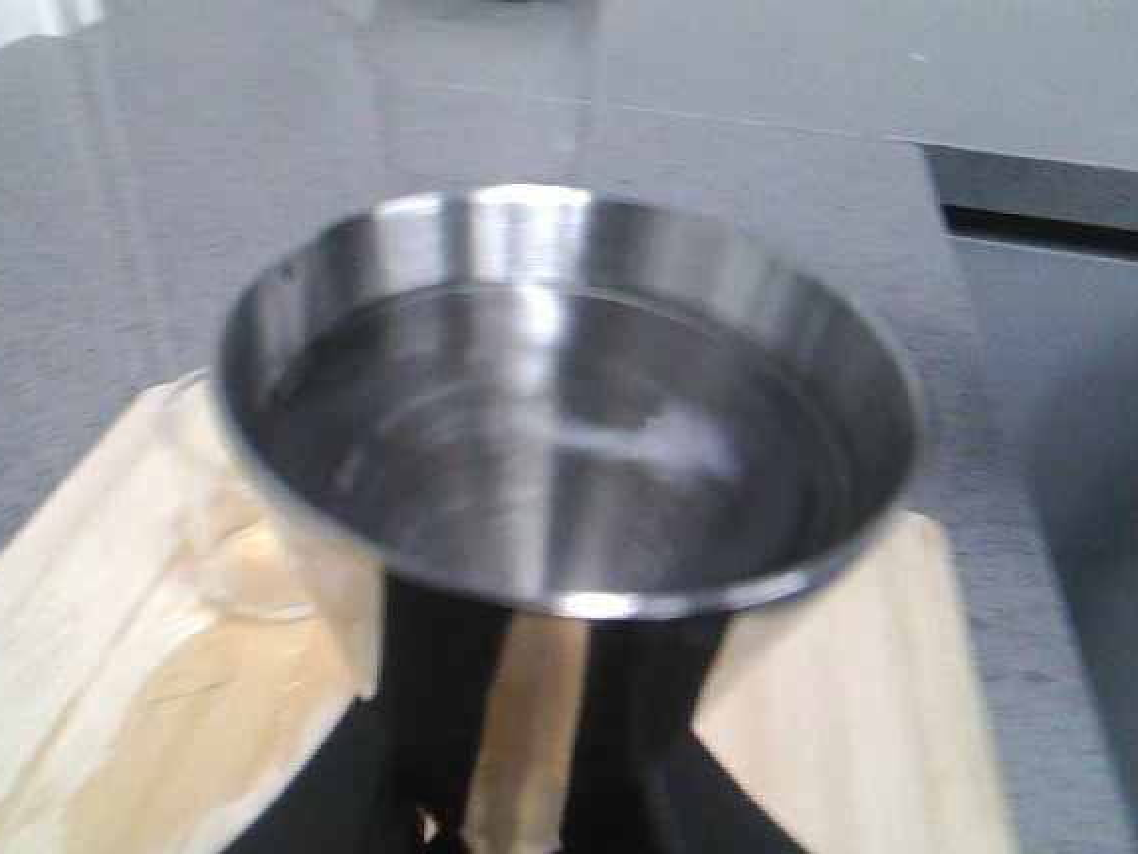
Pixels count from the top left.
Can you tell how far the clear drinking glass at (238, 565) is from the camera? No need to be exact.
0.29 m.
